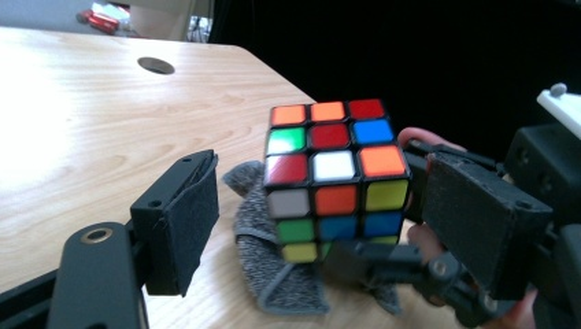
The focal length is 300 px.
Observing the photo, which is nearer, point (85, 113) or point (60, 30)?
point (85, 113)

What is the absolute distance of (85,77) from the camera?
0.328m

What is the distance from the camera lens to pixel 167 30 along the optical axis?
176.2cm

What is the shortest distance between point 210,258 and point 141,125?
16.7 centimetres

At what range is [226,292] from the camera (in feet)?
0.679

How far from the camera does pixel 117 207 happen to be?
0.222 meters

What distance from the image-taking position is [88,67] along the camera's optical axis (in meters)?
0.344

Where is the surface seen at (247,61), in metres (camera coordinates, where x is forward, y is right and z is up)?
(0.587, -0.082, 0.204)

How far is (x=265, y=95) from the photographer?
49.4 cm

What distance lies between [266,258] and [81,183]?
0.502 feet

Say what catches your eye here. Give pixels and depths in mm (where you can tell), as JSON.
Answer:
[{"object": "grey cloth", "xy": [274, 261], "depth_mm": 208}, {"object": "cube", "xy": [333, 176]}]

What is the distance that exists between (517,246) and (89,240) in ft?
0.304

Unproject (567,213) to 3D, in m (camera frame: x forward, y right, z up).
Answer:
(0.136, 0.128, -0.023)

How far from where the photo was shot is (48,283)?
61 millimetres

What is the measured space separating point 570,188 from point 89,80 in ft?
1.353

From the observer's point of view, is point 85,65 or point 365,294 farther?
point 85,65

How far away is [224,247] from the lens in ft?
0.771

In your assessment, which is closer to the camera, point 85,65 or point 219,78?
point 85,65
